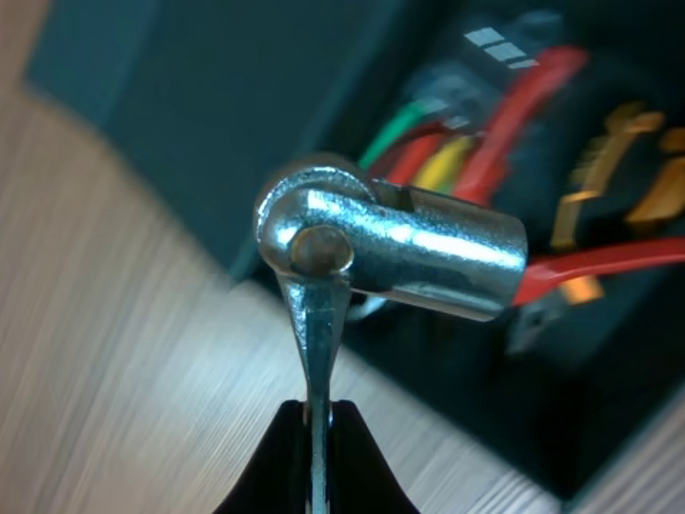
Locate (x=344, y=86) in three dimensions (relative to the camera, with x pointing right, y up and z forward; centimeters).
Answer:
(0.1, 7.2, 19.6)

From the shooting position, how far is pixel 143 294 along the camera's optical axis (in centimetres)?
32.9

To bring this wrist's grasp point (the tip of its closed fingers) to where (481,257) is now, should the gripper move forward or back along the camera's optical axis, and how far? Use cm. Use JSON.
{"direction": "back", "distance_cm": 1.7}

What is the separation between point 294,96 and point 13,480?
1.357 feet

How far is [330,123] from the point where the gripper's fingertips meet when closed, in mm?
140

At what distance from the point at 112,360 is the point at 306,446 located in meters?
0.319

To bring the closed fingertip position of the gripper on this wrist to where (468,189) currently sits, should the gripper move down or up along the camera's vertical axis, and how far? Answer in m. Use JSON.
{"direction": "up", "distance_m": 0.067}

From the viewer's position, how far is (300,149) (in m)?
0.203

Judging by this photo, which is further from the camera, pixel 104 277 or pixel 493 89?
pixel 104 277

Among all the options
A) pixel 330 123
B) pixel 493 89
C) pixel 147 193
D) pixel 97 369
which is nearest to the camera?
pixel 330 123

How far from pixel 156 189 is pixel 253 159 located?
0.264 ft

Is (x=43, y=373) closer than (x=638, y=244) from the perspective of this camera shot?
No

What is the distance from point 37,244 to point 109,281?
6.9cm

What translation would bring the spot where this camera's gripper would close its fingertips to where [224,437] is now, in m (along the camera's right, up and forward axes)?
(-0.080, -0.096, 0.234)

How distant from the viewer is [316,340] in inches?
2.90

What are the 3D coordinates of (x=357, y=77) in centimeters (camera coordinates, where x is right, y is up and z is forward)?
(0.6, 7.5, 19.5)

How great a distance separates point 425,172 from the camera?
0.258m

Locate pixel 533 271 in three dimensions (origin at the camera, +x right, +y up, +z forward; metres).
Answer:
(0.092, -0.007, 0.227)

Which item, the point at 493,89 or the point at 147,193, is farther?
the point at 147,193

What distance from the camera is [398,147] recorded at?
261mm

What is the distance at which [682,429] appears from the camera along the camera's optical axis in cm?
26.3

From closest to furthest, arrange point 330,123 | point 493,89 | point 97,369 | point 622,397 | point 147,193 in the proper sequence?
point 330,123 < point 622,397 < point 493,89 < point 147,193 < point 97,369

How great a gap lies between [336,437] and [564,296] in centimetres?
22.1

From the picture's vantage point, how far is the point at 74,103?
32.0 cm

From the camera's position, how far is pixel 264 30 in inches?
8.85

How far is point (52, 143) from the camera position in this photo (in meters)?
0.329

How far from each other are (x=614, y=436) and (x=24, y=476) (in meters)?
0.442
